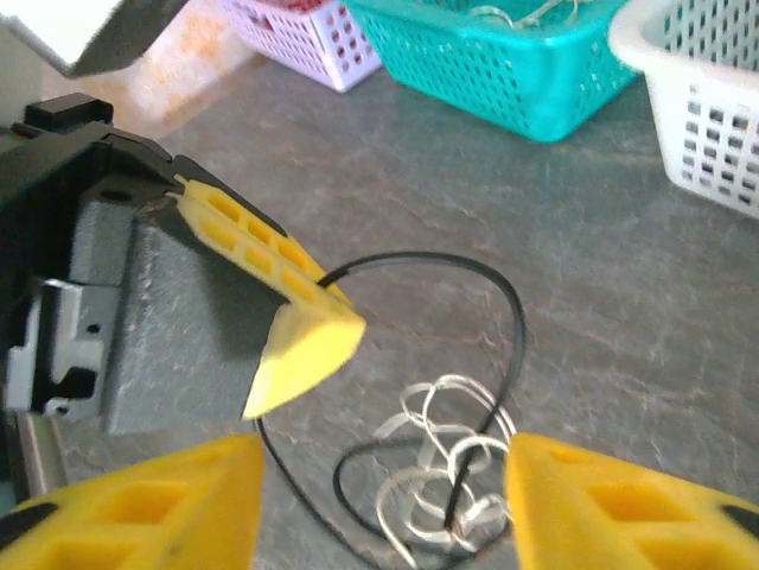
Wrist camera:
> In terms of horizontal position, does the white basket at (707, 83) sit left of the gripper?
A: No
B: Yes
A: No
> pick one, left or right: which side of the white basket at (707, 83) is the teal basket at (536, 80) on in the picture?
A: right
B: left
B: left
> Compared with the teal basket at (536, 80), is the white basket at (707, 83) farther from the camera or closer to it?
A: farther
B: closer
B: closer
